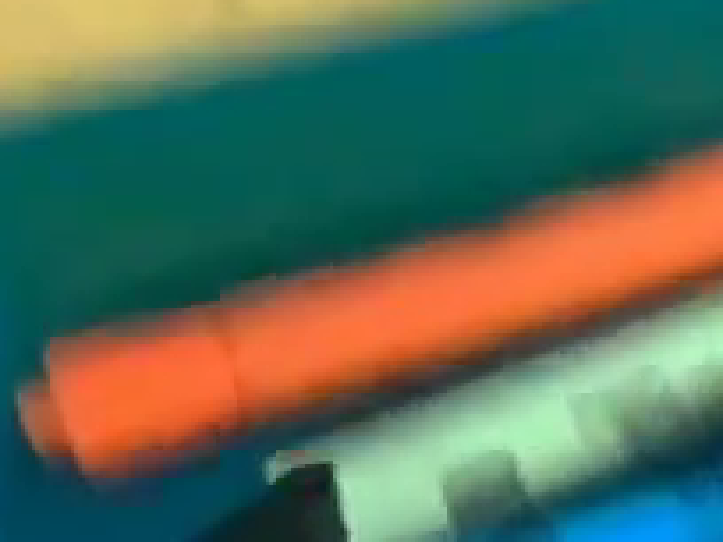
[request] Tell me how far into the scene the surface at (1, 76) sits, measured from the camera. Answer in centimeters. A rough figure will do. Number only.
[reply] 20
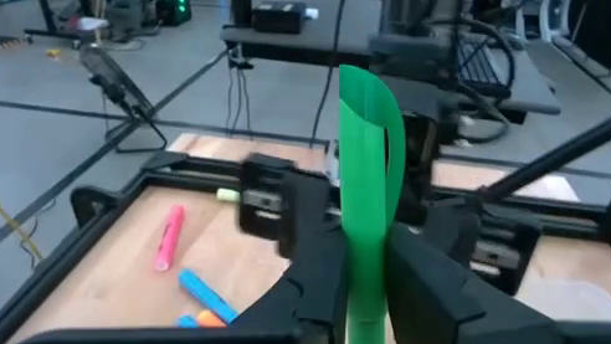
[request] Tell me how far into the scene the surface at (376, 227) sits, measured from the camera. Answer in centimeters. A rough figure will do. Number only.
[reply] 10
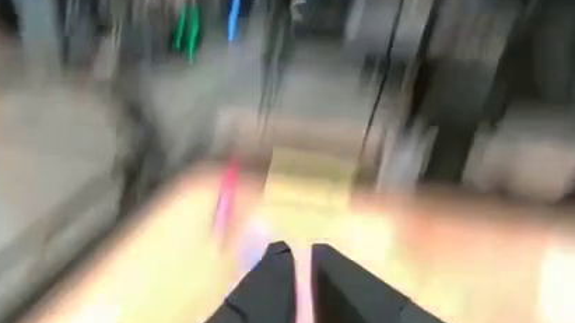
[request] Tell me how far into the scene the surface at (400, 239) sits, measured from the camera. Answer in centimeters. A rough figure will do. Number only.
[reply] 53
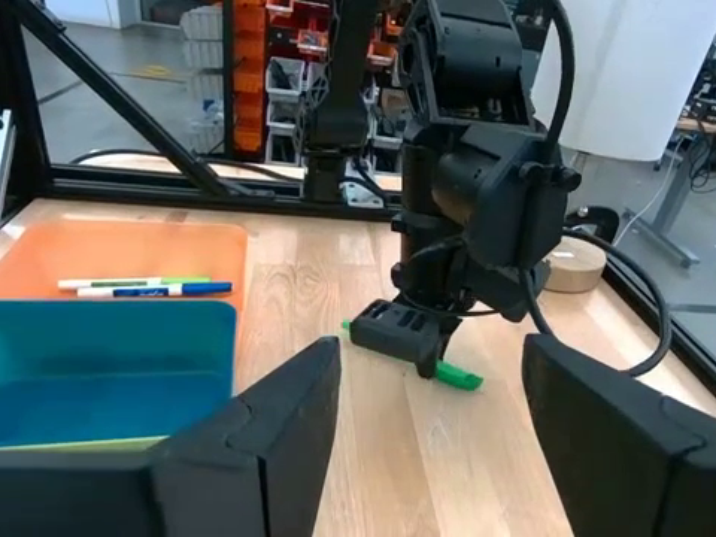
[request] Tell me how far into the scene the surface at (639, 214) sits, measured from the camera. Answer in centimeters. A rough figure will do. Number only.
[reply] 295
